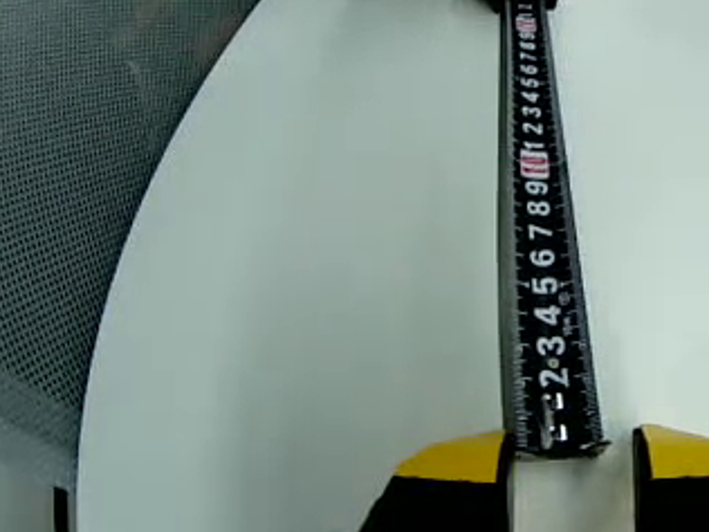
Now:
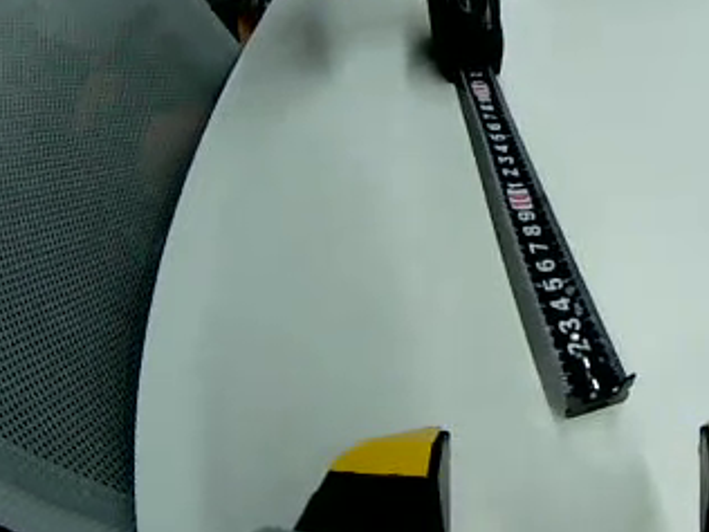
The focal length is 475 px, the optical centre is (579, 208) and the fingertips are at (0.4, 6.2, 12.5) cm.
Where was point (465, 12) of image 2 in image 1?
out of view
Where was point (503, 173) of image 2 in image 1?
[523, 128]
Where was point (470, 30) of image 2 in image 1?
out of view
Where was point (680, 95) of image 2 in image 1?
out of view
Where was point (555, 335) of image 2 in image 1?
[526, 323]
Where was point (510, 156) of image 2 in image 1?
[538, 107]
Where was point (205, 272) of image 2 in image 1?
[191, 195]
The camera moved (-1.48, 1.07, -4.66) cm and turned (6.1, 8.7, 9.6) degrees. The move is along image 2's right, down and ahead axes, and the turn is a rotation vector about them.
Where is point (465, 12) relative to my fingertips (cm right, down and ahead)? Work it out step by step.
In image 1: out of view, so can't triangulate
Depth by eye ≈ 27.9 cm
Right of the camera ≈ -7.3 cm
Down from the camera ≈ -12.5 cm
Offset = (right, down, depth) - fingertips = (-7.3, -12.5, 27.9) - (0.4, 6.2, 12.5) = (-7.7, -18.7, 15.4) cm
Between the fingers? no
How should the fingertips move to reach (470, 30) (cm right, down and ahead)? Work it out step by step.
In image 1: out of view, so can't triangulate
Depth by eye ≈ 28.5 cm
Right of the camera ≈ -7.0 cm
Down from the camera ≈ -11.4 cm
Offset = (right, down, depth) - fingertips = (-7.0, -11.4, 28.5) - (0.4, 6.2, 12.5) = (-7.4, -17.6, 16.0) cm
Between the fingers? no
